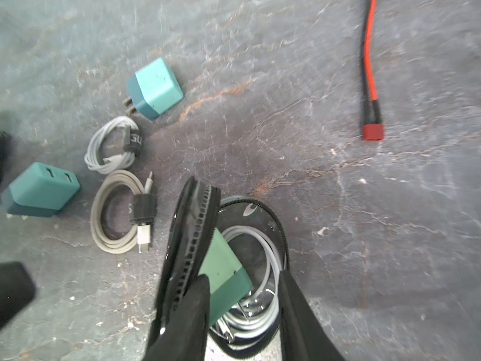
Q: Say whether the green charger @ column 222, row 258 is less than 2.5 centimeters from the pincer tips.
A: No
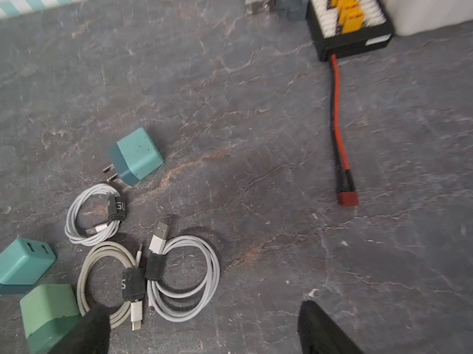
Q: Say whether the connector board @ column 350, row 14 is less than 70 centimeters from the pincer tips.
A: Yes
